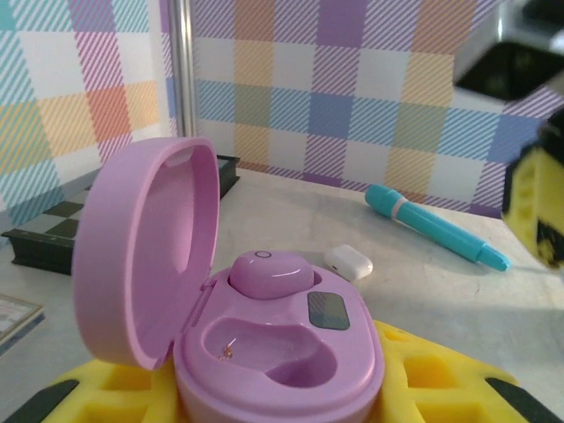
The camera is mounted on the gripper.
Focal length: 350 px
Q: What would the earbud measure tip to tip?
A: 0.021 meters.
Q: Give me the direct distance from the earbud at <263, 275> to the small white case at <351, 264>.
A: 0.358 meters.
